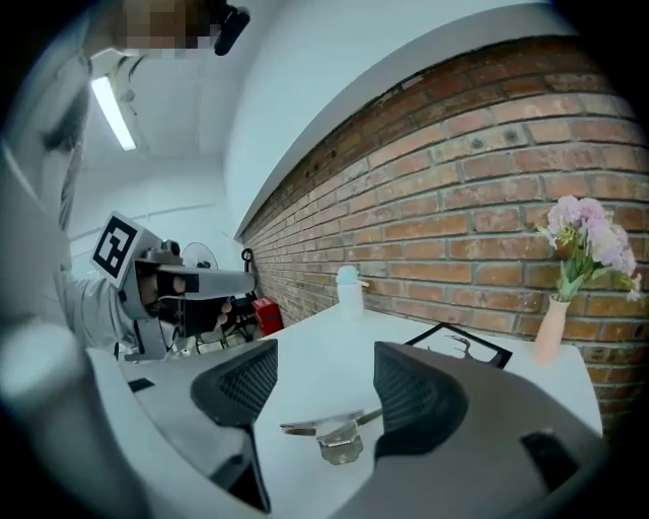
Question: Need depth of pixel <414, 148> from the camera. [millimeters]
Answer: 310 mm

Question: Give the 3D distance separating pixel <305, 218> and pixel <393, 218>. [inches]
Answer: 18.8 in

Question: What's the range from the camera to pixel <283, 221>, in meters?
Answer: 0.979 m

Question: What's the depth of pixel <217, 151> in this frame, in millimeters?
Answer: 1998 mm

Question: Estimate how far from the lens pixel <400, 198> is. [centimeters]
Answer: 38.2 cm

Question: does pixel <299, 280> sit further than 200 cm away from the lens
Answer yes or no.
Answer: no

